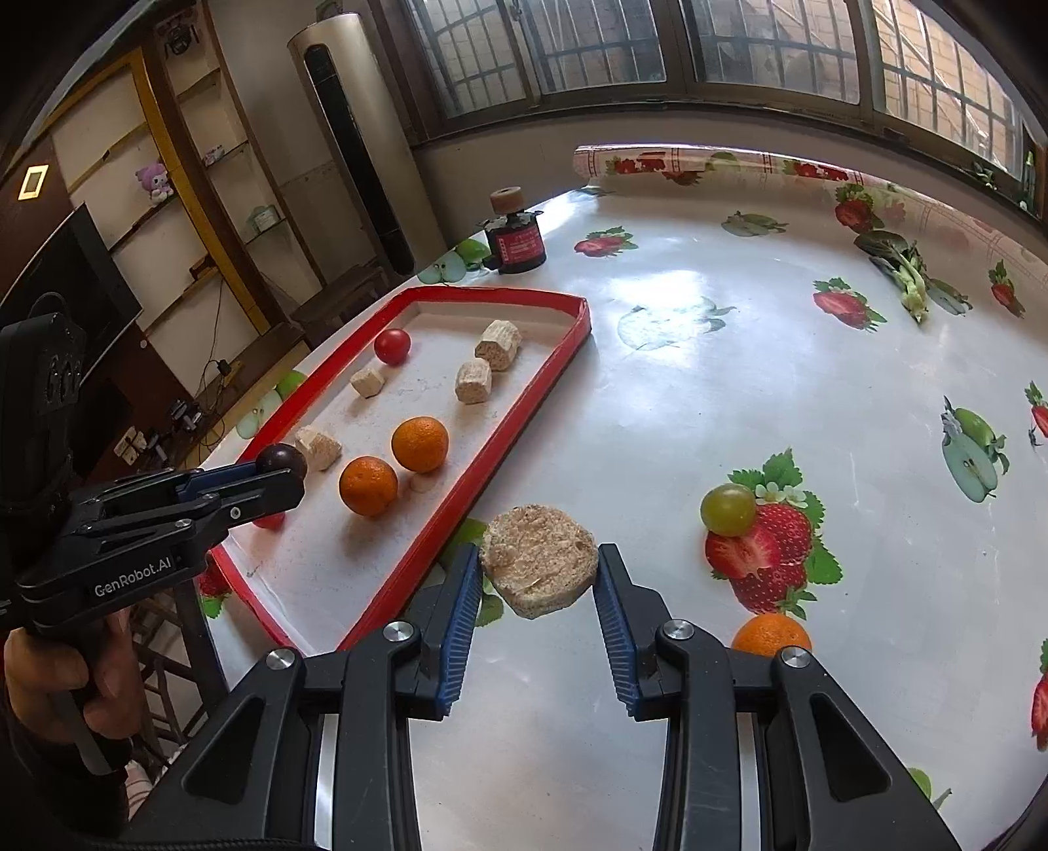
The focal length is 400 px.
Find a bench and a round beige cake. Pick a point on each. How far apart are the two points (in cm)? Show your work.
Bench: pixel (721, 406), depth ≈ 23.0 cm
Round beige cake: pixel (539, 568), depth ≈ 10.9 cm
Offset across the image ≈ 12.9 cm
Depth offset = 23.0 - 10.9 = 12.1 cm
Straight-line distance = sqrt(offset across the image^2 + depth offset^2) = sqrt(12.9^2 + 12.1^2) = 17.7 cm
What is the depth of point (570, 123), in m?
1.137
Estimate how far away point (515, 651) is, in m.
0.170
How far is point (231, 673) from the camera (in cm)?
15.8
